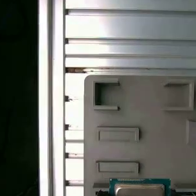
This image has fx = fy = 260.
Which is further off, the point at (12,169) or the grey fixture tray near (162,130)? The more distant is the point at (12,169).
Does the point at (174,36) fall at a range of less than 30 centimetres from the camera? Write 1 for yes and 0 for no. 0
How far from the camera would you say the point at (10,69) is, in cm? 124.8 centimetres, roughly.
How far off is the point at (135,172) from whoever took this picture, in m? It's 0.333 metres away.
